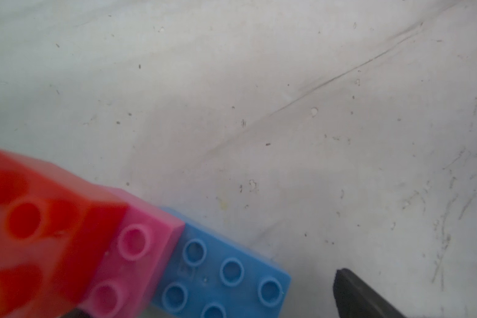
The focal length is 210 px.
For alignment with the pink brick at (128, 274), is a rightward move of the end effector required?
No.

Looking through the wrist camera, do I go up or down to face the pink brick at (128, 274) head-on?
Up.

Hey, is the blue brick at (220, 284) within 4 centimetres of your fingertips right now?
Yes.

